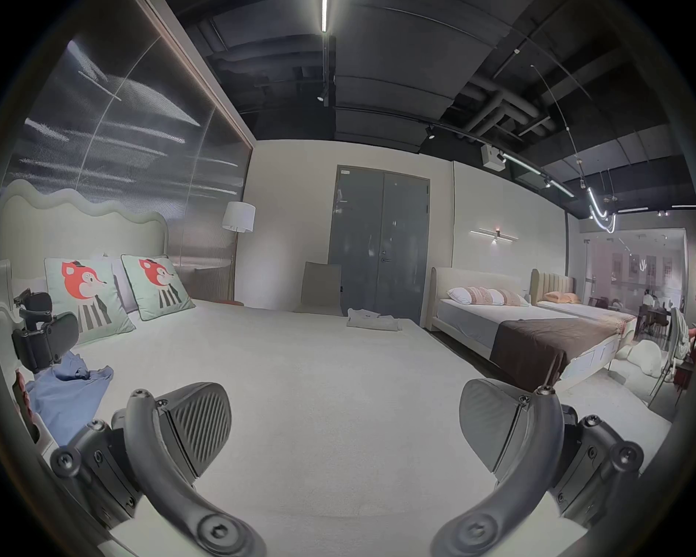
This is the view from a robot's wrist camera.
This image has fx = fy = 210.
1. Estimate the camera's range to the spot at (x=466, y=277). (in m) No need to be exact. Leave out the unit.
2.83
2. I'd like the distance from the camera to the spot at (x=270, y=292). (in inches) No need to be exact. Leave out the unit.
112
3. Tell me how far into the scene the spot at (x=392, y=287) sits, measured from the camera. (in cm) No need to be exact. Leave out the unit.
302
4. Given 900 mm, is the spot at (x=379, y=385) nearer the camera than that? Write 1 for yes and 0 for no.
1
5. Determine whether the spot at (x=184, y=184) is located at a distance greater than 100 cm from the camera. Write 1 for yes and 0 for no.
1
